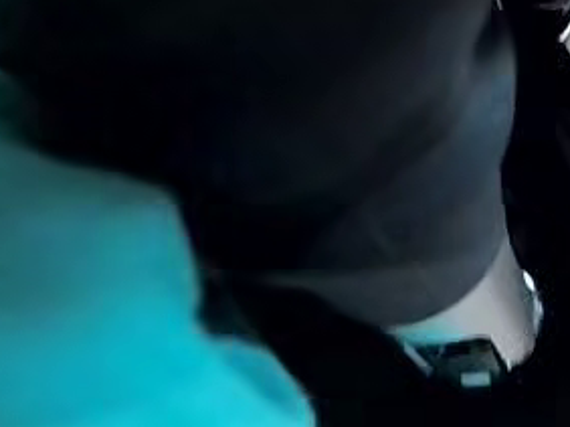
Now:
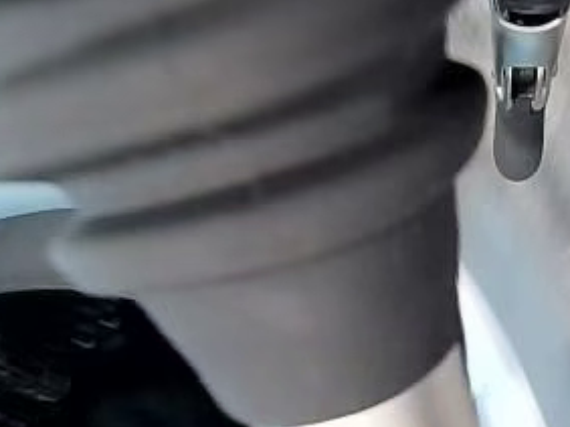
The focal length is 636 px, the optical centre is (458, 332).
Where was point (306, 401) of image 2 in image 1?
moved
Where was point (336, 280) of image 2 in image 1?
moved
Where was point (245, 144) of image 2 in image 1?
moved
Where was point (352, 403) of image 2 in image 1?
moved
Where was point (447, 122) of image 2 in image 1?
on the gripper
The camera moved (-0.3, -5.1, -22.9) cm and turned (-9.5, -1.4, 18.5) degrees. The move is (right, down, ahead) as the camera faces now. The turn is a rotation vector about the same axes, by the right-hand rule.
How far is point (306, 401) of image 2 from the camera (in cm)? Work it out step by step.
In image 1: it moved, so can't triangulate
Depth ≈ 7.0 cm
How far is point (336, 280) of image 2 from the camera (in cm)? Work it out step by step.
In image 1: it moved, so can't triangulate
Depth ≈ 6.2 cm
